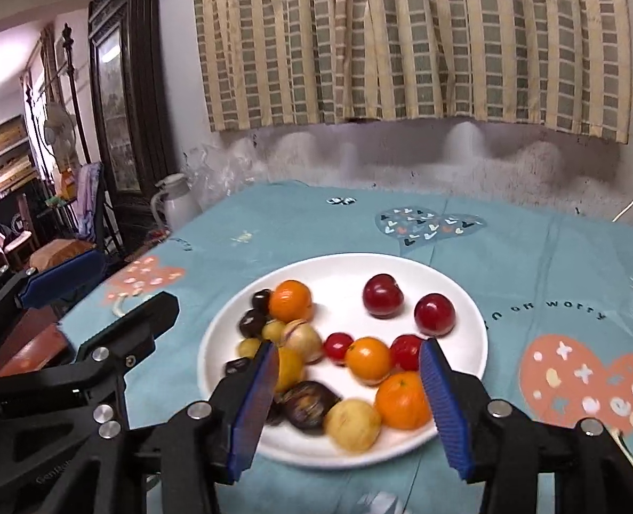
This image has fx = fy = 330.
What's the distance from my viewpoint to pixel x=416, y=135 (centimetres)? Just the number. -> 95.1
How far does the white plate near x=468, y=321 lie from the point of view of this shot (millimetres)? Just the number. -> 272
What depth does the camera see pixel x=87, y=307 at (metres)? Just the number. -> 0.423
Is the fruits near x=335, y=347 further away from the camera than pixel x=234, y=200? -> no
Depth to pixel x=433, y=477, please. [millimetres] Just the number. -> 177
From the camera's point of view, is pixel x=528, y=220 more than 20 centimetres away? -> yes
